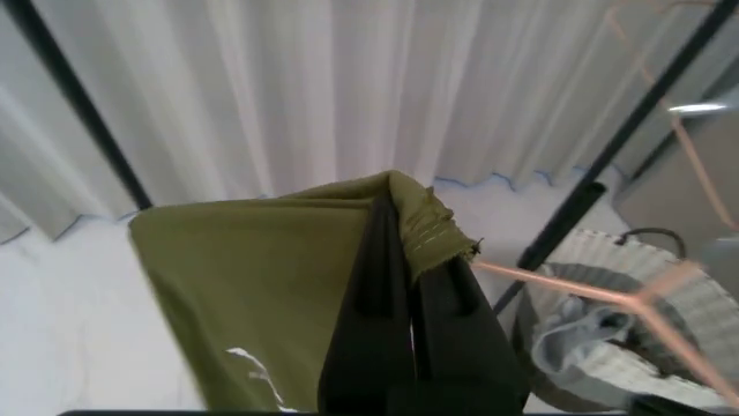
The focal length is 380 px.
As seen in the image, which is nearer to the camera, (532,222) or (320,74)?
(320,74)

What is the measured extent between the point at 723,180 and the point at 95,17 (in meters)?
1.87

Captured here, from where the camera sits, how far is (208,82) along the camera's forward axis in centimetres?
102.8

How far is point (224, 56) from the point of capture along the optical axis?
0.98m

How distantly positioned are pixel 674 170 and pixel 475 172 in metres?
0.71

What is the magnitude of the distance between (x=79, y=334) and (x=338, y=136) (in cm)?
100.2

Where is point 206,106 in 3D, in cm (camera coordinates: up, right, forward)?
(30.1, -46.8, 108.4)

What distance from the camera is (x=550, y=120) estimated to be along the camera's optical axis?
1346 millimetres

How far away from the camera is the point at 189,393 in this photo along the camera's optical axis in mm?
1027

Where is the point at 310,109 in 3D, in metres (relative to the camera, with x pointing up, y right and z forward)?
(0.316, -0.178, 1.173)

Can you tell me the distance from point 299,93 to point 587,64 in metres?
0.91

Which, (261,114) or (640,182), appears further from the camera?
(640,182)

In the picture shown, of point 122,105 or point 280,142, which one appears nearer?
point 122,105

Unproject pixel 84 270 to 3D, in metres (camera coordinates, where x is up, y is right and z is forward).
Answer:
(-0.204, -0.943, 1.238)

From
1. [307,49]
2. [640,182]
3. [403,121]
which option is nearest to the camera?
[307,49]

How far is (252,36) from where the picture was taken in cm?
93.2

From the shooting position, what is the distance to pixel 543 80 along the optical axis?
4.006 feet

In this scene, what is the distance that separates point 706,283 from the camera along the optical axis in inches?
34.08

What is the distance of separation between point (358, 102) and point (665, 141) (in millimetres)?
1234

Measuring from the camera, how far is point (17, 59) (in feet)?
2.89

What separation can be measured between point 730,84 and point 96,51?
1901 mm

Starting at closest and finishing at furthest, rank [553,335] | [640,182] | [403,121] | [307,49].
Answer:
[553,335] < [307,49] < [403,121] < [640,182]

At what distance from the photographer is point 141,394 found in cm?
103.4
